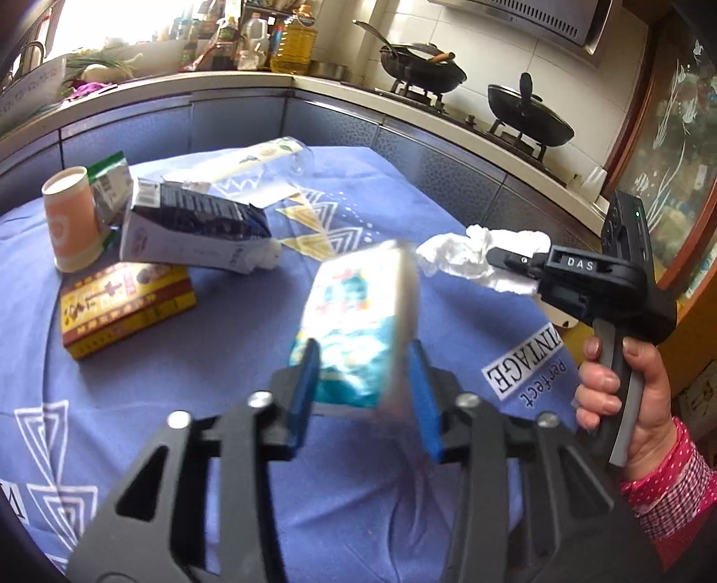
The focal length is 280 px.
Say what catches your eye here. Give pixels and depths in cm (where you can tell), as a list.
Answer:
- tablecloth (224, 404)
- blue-and-white packet (359, 323): 13.5 cm

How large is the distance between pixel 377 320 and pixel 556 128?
2.805 ft

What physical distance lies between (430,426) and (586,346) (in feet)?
0.594

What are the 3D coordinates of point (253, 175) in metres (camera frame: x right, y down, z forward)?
(-0.144, -0.144, 0.327)

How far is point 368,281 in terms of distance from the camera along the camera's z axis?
0.154 m

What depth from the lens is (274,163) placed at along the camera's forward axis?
0.252 metres

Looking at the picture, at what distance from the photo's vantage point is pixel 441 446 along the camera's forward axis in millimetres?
64

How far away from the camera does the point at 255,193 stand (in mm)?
299

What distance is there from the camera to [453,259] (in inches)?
9.92

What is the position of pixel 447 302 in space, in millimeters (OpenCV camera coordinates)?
(88, 20, 276)

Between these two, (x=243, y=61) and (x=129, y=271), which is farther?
(x=243, y=61)

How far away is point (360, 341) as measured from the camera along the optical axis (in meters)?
0.129

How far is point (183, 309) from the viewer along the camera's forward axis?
17.9cm

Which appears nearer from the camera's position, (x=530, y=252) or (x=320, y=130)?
(x=530, y=252)

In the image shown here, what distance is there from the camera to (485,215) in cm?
66.7

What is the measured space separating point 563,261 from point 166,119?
0.842 meters

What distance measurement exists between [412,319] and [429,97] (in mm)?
997

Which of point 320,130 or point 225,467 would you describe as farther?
point 320,130
